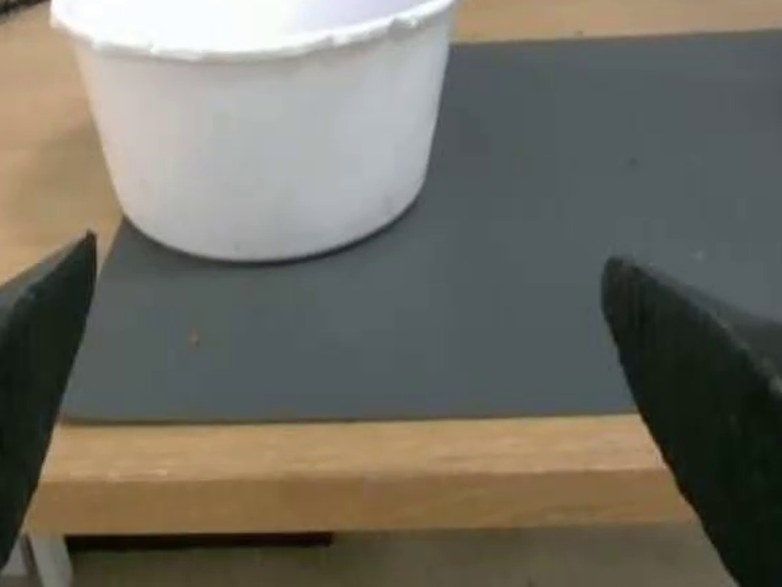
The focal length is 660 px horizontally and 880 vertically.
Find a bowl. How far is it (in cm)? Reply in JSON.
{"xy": [262, 92], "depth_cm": 29.1}
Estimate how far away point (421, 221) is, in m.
0.38
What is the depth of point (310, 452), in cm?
26.7
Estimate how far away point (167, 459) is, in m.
0.27
